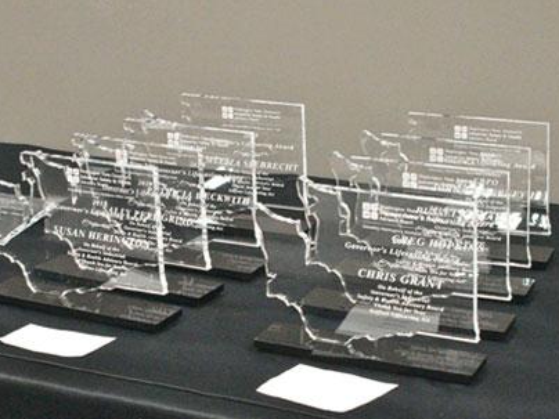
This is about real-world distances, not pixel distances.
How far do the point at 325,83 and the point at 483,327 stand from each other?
1.99 meters

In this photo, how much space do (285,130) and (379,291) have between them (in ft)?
2.50

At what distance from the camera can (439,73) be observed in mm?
3682

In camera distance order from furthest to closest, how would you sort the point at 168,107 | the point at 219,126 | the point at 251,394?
the point at 168,107 → the point at 219,126 → the point at 251,394

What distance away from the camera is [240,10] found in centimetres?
387

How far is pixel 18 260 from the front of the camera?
7.19 ft

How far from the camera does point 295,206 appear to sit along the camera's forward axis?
257cm

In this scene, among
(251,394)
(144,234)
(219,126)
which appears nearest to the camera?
(251,394)

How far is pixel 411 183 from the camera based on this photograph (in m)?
2.11

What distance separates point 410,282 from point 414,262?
3 cm

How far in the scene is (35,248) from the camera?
2296 mm

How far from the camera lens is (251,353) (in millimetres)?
1874

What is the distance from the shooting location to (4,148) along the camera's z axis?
326cm

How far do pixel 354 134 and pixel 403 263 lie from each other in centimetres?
206

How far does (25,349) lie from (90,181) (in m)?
0.30

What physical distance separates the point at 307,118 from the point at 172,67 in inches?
18.2

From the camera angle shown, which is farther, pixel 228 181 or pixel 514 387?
pixel 228 181

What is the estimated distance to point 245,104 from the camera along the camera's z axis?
9.16 feet

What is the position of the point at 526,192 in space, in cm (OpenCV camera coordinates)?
(43, -3, 235)

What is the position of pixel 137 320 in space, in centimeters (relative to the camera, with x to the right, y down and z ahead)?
(-21, 16, 197)

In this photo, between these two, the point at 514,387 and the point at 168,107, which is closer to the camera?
the point at 514,387

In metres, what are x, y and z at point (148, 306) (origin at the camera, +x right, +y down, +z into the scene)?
(-0.20, 0.15, 2.05)

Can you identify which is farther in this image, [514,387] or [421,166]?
[421,166]
